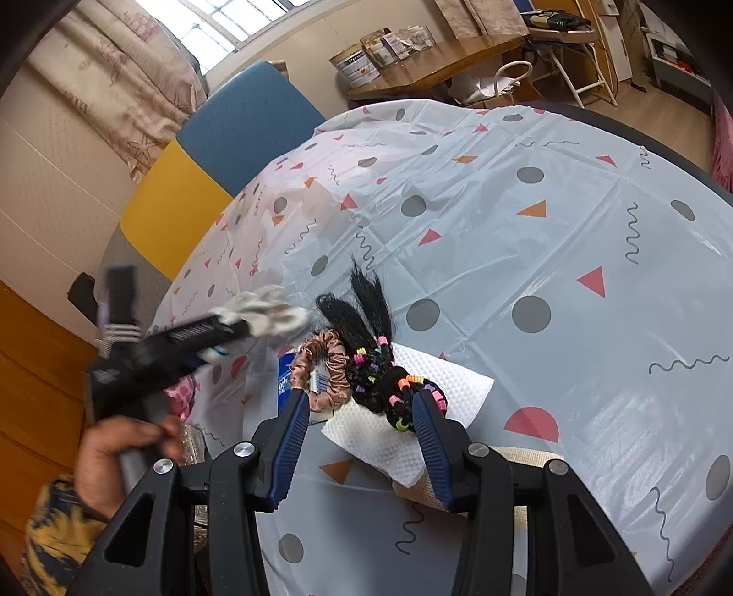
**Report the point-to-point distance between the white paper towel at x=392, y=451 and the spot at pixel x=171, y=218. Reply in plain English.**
The distance separating the white paper towel at x=392, y=451 and the spot at pixel x=171, y=218 is roughly 940 mm.

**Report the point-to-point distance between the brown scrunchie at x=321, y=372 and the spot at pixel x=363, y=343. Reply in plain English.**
The distance separating the brown scrunchie at x=321, y=372 and the spot at pixel x=363, y=343 is roughly 45 mm.

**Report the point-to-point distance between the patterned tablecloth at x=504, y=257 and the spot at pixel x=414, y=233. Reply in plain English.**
The distance separating the patterned tablecloth at x=504, y=257 and the spot at pixel x=414, y=233 is roughly 104 mm.

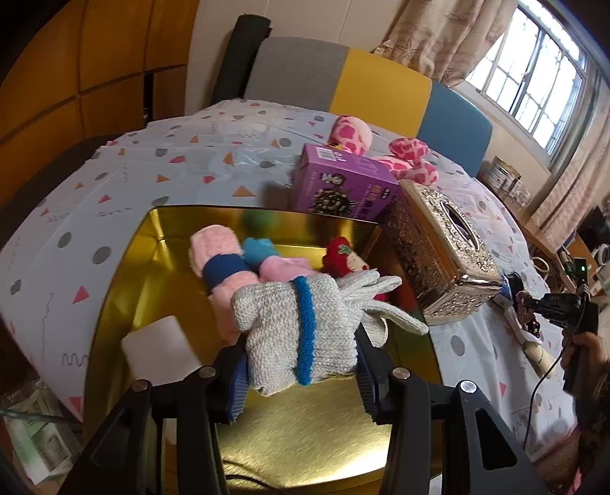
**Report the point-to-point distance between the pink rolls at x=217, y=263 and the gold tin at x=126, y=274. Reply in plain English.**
The distance separating the pink rolls at x=217, y=263 and the gold tin at x=126, y=274 is roughly 93 mm.

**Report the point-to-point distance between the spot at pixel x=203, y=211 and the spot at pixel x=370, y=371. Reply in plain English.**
The distance separating the spot at pixel x=203, y=211 and the spot at pixel x=370, y=371 is roughly 226 mm.

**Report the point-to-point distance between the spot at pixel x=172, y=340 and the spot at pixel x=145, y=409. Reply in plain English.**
The distance separating the spot at pixel x=172, y=340 and the spot at pixel x=145, y=409 is roughly 124 mm.

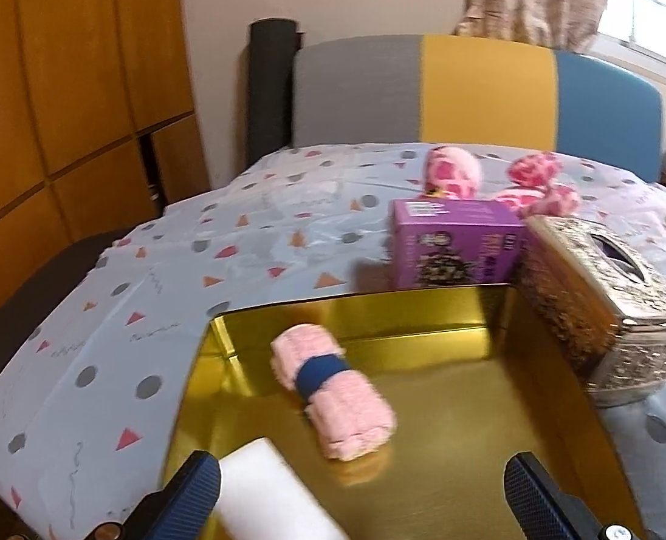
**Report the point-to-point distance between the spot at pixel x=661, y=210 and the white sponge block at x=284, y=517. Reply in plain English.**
The distance separating the spot at pixel x=661, y=210 and the white sponge block at x=284, y=517 is roughly 803 mm.

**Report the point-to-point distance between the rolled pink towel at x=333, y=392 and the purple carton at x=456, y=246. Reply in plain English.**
The distance separating the rolled pink towel at x=333, y=392 and the purple carton at x=456, y=246 is roughly 171 mm.

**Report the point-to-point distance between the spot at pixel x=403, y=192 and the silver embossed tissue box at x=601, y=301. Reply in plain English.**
The distance separating the spot at pixel x=403, y=192 and the silver embossed tissue box at x=601, y=301 is roughly 463 mm.

